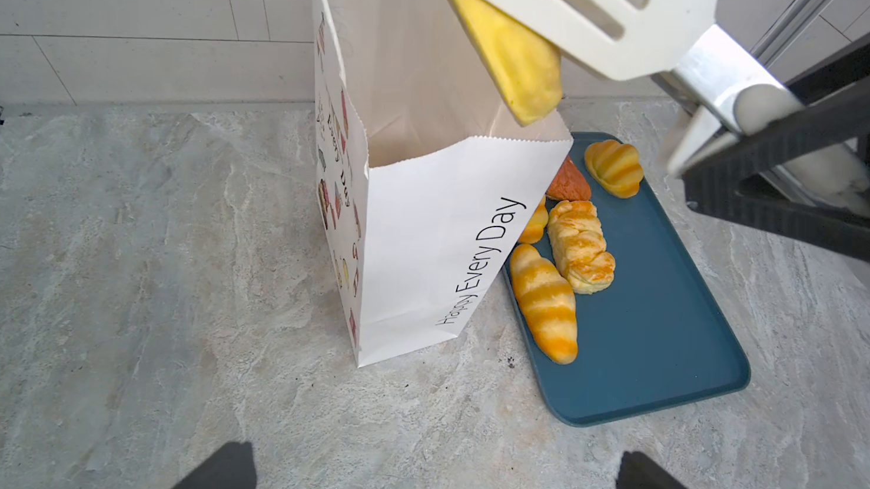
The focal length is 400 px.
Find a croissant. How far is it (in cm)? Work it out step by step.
Position in the image: (545, 297)
Opposite edges: (523, 312), (573, 292)
Size in the image = √((573 − 523)² + (312 − 292)²) = 54 px
Real size ≈ 6.0 cm
Depth = focal length × real size ÷ size in the image = 400 × 6.0 ÷ 54 = 44.4 cm
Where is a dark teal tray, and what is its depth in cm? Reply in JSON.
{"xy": [663, 356], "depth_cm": 46.3}
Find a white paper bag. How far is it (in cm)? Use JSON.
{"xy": [435, 177], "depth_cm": 19.6}
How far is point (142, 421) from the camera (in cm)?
33.8
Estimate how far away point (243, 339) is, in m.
0.39
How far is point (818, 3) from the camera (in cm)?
65.6
